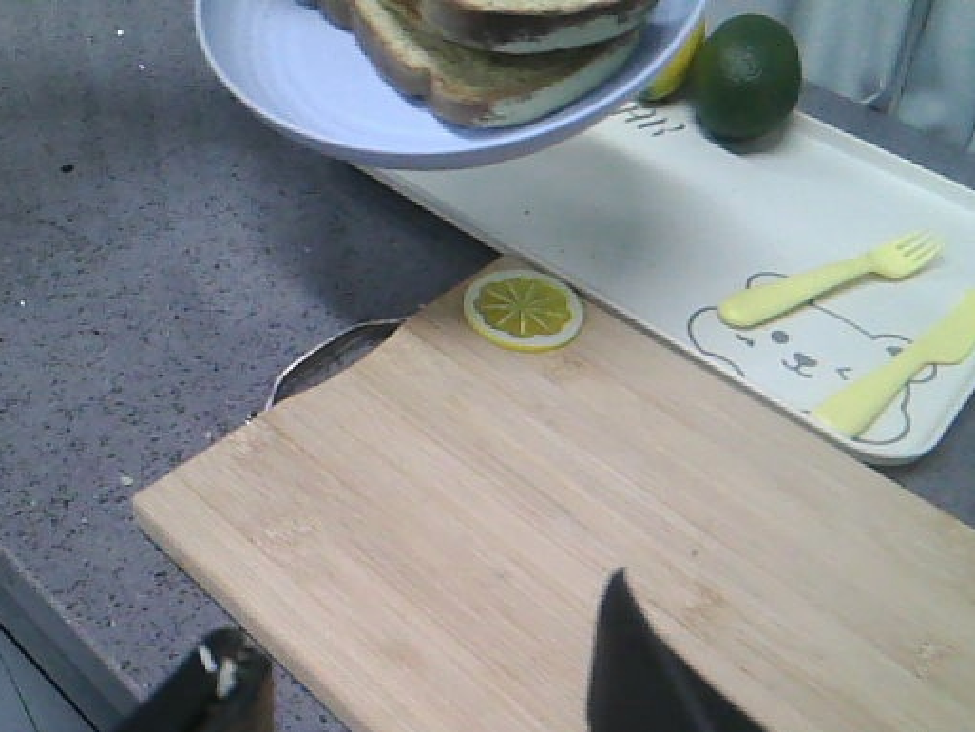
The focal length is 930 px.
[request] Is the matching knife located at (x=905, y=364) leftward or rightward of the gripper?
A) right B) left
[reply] A)
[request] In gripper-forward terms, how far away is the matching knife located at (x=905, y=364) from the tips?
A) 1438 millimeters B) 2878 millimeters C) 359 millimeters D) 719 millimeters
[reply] C)
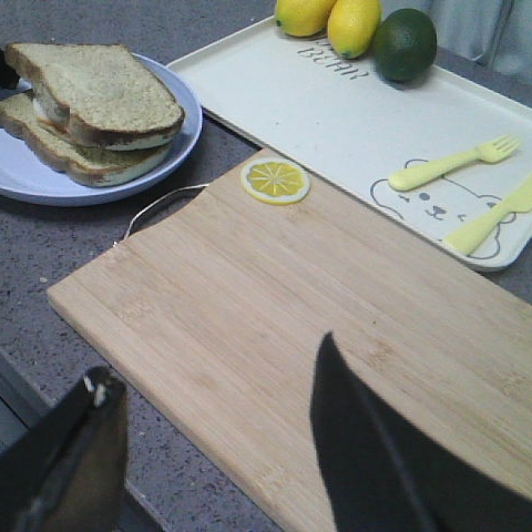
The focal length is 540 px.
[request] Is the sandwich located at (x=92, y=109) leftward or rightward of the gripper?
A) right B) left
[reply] B)
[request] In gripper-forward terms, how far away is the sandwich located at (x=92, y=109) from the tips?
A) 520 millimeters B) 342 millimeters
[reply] B)
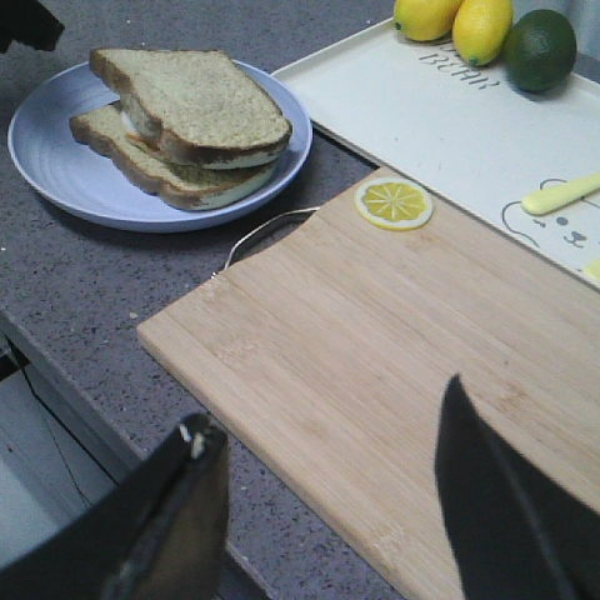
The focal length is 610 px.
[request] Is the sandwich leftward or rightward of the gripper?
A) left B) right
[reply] A)
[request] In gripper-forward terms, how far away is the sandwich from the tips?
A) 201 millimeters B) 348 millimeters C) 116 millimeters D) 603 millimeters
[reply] B)
